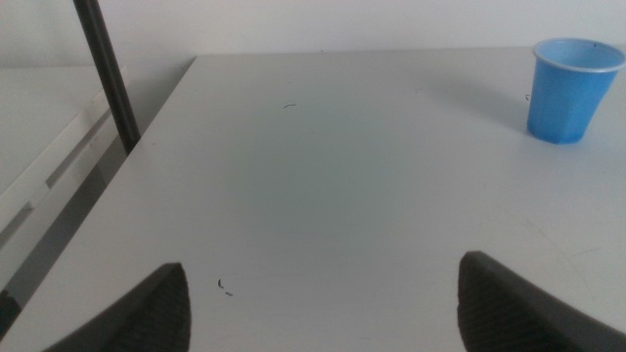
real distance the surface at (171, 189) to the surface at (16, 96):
12.4 inches
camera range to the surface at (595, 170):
14.6 inches
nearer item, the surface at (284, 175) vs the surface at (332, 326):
the surface at (332, 326)
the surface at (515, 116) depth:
17.8 inches
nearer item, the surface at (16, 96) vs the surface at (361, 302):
the surface at (361, 302)
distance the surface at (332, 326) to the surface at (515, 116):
12.3 inches
